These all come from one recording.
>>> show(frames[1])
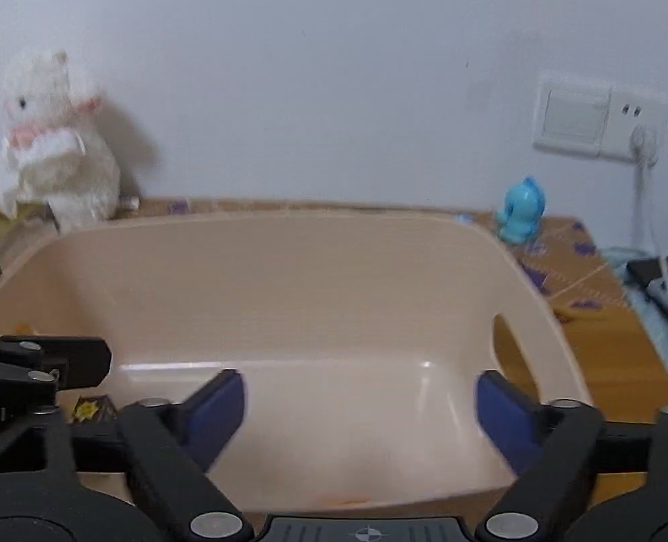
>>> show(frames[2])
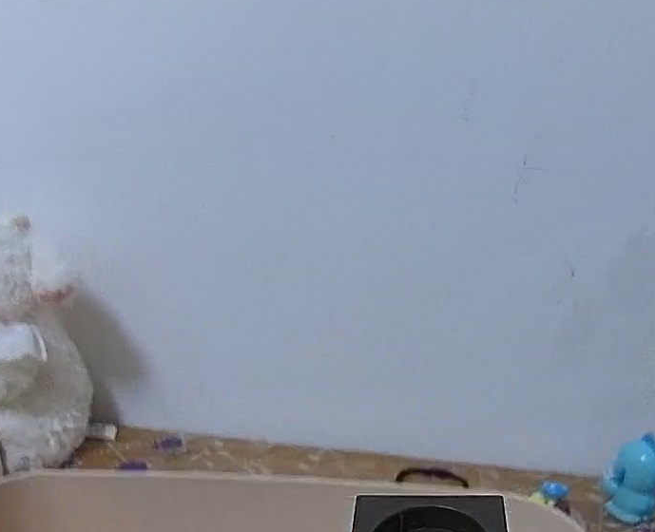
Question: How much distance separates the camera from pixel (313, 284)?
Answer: about 23 inches

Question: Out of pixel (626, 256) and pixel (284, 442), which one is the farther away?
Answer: pixel (284, 442)

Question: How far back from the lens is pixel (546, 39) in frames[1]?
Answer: about 19 inches

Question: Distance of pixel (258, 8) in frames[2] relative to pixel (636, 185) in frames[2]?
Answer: about 13 inches

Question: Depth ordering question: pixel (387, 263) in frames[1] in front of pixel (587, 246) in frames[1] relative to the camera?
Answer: yes

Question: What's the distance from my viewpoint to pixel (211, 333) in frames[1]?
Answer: about 14 inches

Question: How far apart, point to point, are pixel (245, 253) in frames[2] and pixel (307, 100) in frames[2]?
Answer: about 5 inches

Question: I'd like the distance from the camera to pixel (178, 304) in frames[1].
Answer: about 13 inches

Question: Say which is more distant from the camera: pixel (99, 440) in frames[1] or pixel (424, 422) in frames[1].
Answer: pixel (424, 422) in frames[1]

